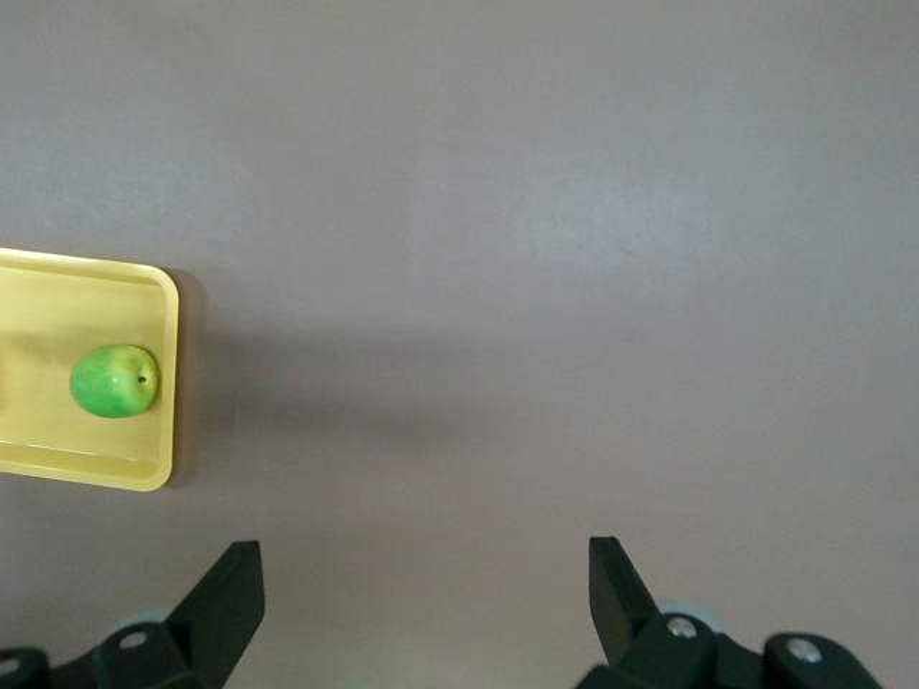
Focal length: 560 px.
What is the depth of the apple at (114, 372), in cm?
61.4
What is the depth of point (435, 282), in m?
0.617
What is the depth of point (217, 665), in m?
0.124
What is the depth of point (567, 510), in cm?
64.2
